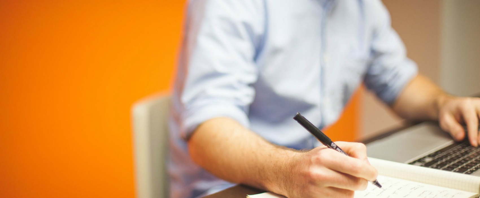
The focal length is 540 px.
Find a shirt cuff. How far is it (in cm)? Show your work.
Position in the image: (398, 82)
Edges: (383, 101), (414, 62)
Span in pixels = √((414 − 383)² + (101 − 62)²) = 50 px
True span ≈ 11.1 cm
Distance = focal length × true span / span in pixels = 540 × 11.1 / 50 = 119.9 cm
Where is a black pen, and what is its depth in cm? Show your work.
Position in the image: (323, 138)
Edges: (295, 114), (380, 186)
Span in pixels = √((380 − 295)² + (186 − 114)²) = 111 px
True span ≈ 12.6 cm
Distance = focal length × true span / span in pixels = 540 × 12.6 / 111 = 61.3 cm
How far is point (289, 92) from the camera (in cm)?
97.4
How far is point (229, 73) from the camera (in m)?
0.855
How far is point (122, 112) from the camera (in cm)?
149.0
